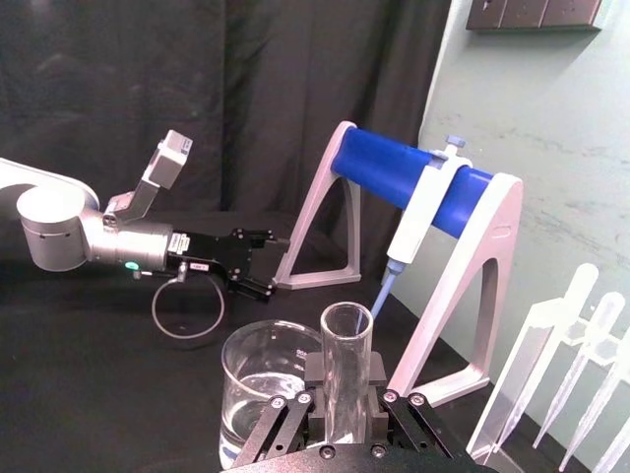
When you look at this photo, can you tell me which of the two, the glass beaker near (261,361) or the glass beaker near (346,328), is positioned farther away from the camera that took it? glass beaker near (261,361)
